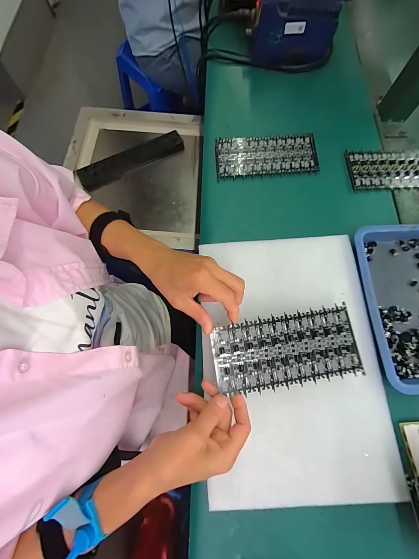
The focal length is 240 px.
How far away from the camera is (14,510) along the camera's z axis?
18.3 cm

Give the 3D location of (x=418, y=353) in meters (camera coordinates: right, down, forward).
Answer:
(0.265, 0.094, 0.310)

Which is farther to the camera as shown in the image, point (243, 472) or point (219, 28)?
point (219, 28)

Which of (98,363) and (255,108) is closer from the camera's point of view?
(98,363)

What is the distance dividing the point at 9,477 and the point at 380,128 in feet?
2.204

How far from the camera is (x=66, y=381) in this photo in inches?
8.28

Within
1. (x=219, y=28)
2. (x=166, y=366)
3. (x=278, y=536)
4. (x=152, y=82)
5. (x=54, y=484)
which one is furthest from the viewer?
(x=152, y=82)

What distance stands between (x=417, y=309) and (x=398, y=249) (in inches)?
3.52

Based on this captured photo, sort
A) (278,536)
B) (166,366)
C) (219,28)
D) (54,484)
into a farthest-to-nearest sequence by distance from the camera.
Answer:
1. (219,28)
2. (166,366)
3. (278,536)
4. (54,484)

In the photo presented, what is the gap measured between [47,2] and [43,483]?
2.685 meters

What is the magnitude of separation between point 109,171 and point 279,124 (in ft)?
1.438

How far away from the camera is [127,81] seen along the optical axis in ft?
3.306

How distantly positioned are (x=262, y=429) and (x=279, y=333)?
4.75 inches

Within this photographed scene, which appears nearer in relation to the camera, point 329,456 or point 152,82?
point 329,456

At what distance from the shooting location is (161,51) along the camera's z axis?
78.8 centimetres

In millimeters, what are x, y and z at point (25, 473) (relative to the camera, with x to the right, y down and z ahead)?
(-144, 151, 190)

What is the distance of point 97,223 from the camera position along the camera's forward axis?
32.0cm

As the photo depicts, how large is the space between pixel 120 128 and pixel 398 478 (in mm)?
915

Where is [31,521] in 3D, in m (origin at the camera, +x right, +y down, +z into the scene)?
(-0.140, 0.190, 0.192)

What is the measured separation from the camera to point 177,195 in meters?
0.638

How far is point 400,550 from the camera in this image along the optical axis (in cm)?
26.1

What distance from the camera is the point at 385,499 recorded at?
0.265m

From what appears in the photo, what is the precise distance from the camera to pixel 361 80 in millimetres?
515
